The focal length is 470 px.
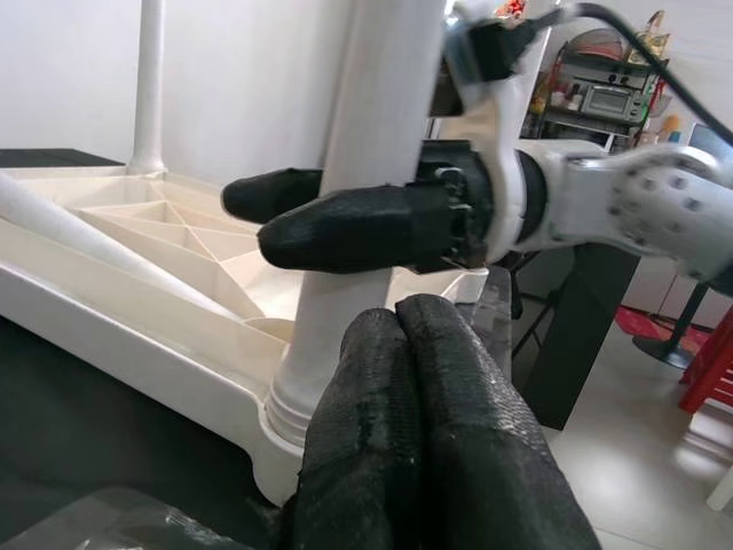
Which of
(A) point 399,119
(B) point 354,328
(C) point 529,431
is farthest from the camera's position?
(A) point 399,119

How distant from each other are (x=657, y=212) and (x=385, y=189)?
152mm

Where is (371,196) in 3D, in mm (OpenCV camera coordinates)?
(1, -31, 182)

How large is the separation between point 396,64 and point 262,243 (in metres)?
0.09

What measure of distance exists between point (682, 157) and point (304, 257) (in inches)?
7.89

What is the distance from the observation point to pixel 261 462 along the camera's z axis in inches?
9.07

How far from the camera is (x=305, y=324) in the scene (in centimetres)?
21.5

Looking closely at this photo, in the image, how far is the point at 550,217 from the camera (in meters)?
0.25

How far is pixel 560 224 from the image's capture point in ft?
0.84

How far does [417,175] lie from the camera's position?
0.20 m

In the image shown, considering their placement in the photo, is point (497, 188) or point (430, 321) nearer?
point (430, 321)

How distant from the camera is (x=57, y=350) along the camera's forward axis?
0.29 metres

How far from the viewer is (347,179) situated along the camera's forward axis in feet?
0.63

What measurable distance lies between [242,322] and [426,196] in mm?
124

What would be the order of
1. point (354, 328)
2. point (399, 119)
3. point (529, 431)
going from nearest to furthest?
1. point (529, 431)
2. point (354, 328)
3. point (399, 119)

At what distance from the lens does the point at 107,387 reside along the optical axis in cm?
27.0

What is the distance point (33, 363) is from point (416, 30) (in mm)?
281

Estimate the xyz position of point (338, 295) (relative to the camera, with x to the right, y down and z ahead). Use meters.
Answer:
(-0.014, 0.008, 0.204)

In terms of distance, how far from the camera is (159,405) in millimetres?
264

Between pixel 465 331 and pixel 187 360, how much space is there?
0.687 feet

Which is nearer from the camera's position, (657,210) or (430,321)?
(430,321)

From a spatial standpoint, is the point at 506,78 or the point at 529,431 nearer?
the point at 529,431

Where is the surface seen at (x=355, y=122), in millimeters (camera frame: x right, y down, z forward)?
(-6, -62, 187)
